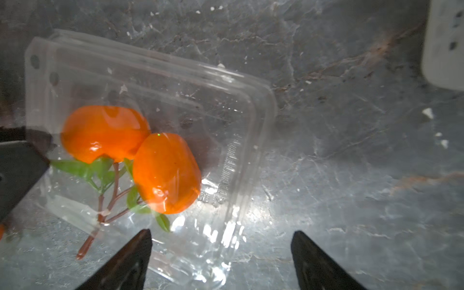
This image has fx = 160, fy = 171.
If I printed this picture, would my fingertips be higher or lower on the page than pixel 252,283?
higher
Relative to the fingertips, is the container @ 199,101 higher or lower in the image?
higher
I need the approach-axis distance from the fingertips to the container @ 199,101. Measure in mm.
approximately 98 mm
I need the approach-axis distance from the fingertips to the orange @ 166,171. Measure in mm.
approximately 45 mm
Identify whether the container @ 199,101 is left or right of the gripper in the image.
left
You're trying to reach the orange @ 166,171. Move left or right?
left
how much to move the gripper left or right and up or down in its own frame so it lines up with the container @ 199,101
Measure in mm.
left 25 mm, up 53 mm
